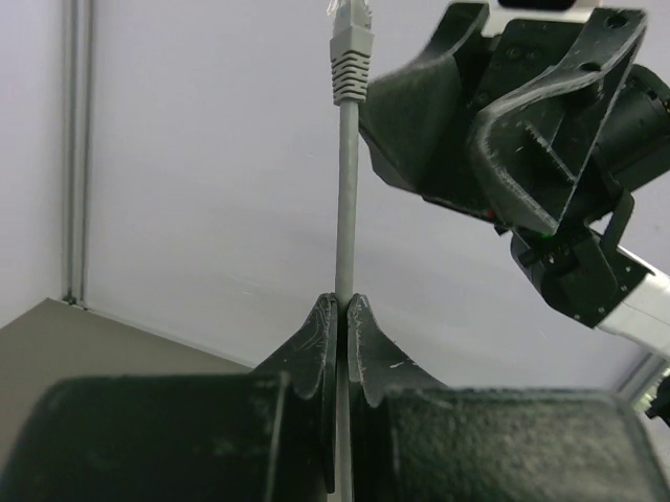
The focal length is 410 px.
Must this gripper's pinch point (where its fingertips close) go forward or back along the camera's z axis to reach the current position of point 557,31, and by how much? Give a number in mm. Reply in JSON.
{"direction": "forward", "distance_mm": 45}

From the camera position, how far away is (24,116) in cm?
56.3

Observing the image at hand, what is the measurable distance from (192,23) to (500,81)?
533 mm

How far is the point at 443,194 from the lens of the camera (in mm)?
200

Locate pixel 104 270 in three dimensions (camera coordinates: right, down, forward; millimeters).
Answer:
(-449, 35, 772)

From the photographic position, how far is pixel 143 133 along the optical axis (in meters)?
0.651

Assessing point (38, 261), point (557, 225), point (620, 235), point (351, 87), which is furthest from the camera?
point (38, 261)

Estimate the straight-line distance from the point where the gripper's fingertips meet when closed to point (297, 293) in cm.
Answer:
59.4

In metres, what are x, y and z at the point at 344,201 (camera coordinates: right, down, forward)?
(0.001, -0.016, 0.130)

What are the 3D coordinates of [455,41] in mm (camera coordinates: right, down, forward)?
(56, -101, 195)

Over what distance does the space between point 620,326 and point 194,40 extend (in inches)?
24.51

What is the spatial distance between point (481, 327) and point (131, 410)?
0.744 metres

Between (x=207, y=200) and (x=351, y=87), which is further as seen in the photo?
(x=207, y=200)

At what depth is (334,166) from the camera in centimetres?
63.4

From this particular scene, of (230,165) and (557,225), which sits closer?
(557,225)

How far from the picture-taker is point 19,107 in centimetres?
55.0

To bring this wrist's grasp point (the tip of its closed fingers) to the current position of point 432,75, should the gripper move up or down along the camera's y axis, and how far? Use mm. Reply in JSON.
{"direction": "up", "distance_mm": 95}

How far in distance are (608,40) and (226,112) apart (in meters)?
0.552

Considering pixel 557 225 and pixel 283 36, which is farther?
pixel 283 36

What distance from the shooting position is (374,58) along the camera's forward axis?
572 mm

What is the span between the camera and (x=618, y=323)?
11.63 inches

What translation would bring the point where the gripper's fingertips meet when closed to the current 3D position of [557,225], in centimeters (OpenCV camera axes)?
(8.6, -3.0, 1.4)

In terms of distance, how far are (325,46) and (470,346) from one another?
1.807 ft

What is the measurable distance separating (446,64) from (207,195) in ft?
1.862

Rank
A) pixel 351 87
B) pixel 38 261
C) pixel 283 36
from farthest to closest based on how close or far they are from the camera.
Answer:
pixel 38 261 > pixel 283 36 > pixel 351 87

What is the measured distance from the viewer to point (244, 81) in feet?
1.970

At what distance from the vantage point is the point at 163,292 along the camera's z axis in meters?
0.773
